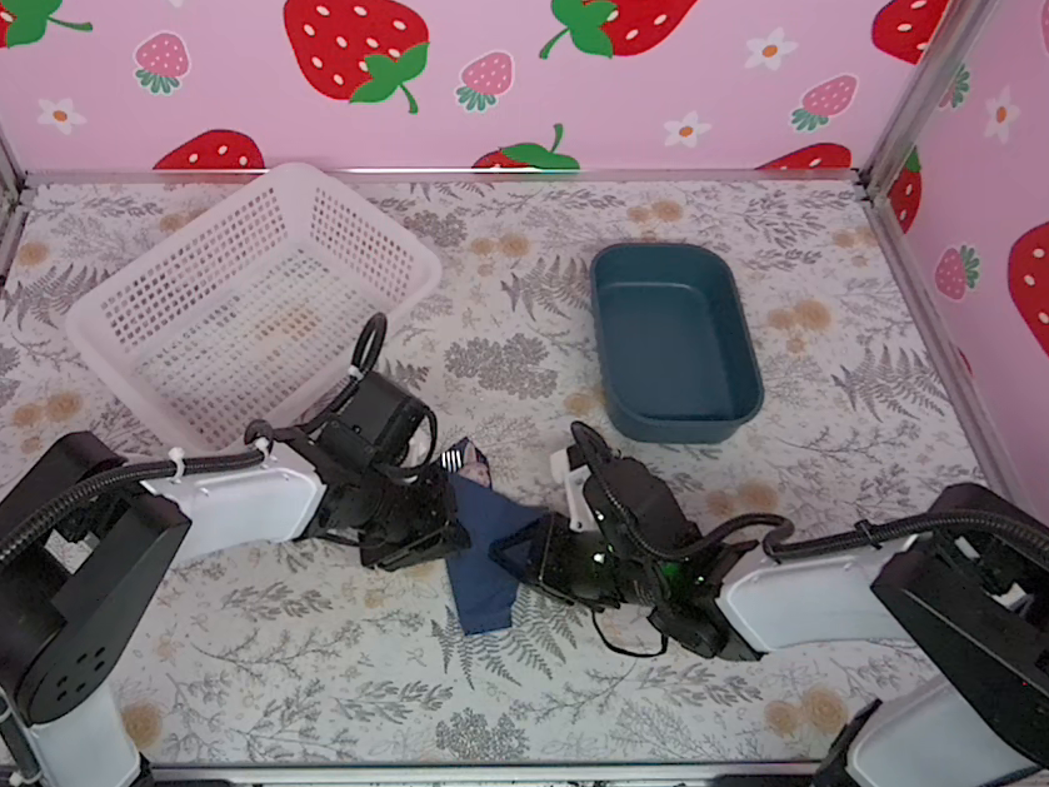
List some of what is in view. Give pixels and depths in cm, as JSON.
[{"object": "white perforated plastic basket", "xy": [240, 323], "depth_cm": 107.9}, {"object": "teal plastic tray", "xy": [670, 325], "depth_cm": 108.4}]
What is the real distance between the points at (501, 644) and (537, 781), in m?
0.114
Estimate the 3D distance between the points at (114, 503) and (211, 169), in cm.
78.2
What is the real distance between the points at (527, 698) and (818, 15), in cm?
83.6
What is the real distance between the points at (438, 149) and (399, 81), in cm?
12.5
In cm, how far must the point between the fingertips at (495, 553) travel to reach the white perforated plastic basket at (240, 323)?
39.8
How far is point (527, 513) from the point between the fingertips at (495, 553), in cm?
5.2
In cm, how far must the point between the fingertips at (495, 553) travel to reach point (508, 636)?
7.8
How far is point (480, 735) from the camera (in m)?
0.803
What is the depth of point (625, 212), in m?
1.210
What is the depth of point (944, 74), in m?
1.128
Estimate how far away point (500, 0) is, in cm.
109.1
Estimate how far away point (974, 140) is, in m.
1.048
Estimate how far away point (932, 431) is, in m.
1.002
